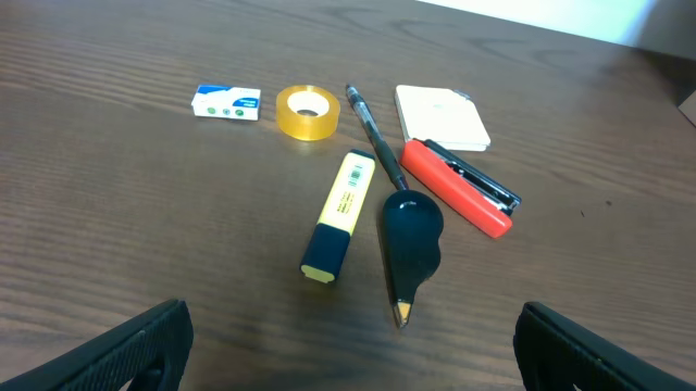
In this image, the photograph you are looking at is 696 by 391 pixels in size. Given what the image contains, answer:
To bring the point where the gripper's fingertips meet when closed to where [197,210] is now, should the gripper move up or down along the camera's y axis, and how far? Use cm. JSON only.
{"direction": "up", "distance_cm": 2.4}

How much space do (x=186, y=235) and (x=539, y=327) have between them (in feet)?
0.690

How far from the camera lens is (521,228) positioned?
28.4 centimetres

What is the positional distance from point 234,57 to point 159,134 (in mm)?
130

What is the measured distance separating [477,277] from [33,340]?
262 mm

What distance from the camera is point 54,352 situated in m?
0.177

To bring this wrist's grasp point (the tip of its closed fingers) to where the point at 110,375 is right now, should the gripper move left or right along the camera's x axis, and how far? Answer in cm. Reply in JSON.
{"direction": "left", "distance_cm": 4.5}

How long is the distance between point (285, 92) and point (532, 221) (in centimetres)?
23.6

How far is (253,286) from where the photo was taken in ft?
0.710

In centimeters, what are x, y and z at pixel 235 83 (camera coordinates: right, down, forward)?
(-11.0, -10.8, 33.6)

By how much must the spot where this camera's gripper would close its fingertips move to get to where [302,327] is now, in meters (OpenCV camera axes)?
(-0.027, 0.043, 0.111)

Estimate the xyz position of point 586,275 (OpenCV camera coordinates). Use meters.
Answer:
(0.180, 0.060, 0.266)

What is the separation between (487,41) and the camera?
0.488 meters

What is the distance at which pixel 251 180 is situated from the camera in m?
0.266

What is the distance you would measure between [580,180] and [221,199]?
32.3 centimetres

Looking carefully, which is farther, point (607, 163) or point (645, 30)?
point (645, 30)

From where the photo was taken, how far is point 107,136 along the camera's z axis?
0.879 ft

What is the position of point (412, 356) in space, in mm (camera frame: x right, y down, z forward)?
(36, 94, 206)

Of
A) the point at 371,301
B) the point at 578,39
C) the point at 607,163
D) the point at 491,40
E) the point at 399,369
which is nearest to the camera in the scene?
the point at 399,369

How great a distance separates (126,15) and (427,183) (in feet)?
1.196

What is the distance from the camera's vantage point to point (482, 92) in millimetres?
402

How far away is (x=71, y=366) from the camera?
60 millimetres

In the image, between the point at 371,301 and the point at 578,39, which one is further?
the point at 578,39

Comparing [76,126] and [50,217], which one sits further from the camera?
[76,126]

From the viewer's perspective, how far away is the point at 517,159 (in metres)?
0.338

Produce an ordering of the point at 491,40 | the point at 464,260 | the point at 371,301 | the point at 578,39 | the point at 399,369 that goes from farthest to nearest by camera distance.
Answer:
1. the point at 578,39
2. the point at 491,40
3. the point at 464,260
4. the point at 371,301
5. the point at 399,369

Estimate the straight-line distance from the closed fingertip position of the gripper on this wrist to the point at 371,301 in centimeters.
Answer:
13.3
